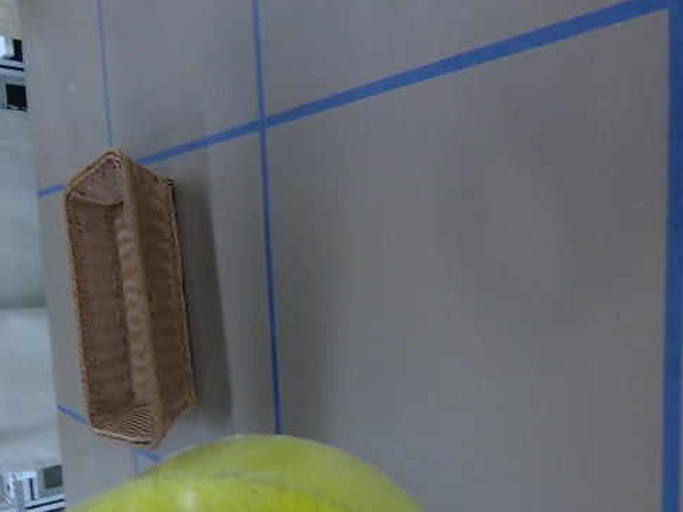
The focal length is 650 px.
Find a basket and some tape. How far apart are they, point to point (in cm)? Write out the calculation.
Basket: pixel (146, 272), depth ≈ 68.8 cm
Tape: pixel (293, 501), depth ≈ 12.2 cm
Gap in the image plane ≈ 25.2 cm
Depth gap = 68.8 - 12.2 = 56.6 cm
Total distance = sqrt(gap in the image plane^2 + depth gap^2) = sqrt(25.2^2 + 56.6^2) = 62.0 cm
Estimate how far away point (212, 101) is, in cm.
70.9
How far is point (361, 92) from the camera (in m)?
0.525
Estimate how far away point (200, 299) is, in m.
0.779
